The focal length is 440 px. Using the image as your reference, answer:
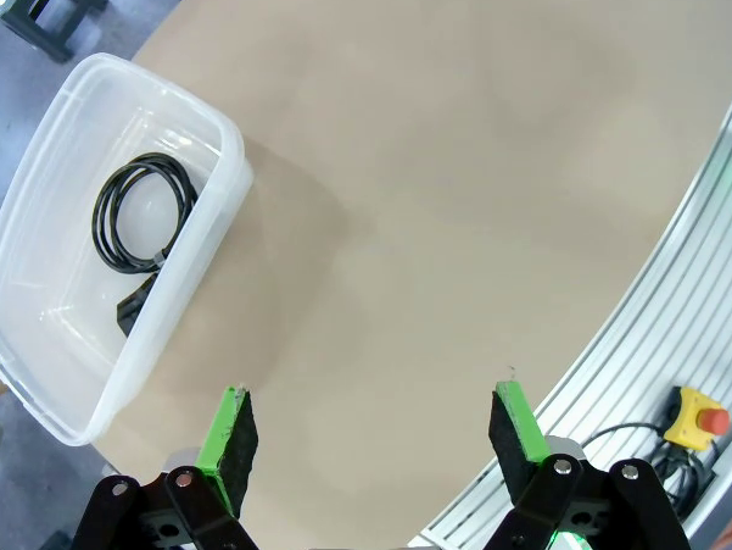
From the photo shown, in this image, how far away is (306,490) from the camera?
42.7cm

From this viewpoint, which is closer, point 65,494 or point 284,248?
point 284,248

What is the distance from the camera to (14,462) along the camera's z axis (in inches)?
55.12

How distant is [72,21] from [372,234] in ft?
5.975

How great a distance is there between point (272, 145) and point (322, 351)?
211mm

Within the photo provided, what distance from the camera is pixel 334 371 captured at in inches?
16.66

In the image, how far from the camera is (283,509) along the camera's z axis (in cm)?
43.0

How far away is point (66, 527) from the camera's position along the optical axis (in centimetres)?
139.3

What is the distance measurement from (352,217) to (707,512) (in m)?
0.703

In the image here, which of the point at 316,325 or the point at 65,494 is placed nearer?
the point at 316,325

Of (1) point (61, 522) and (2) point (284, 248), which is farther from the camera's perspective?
(1) point (61, 522)

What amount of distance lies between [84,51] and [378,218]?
1.725 metres

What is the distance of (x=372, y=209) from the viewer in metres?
0.418

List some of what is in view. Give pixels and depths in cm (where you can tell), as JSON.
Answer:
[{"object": "clear plastic bin", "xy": [218, 133]}, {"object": "red-topped yellow button box", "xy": [694, 425], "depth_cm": 47.4}]

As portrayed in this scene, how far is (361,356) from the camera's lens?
1.381 feet

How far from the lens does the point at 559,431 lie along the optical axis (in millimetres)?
552

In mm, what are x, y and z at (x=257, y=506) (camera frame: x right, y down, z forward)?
(-121, 255, 432)

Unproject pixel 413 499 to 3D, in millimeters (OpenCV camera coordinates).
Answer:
(49, 234, 419)
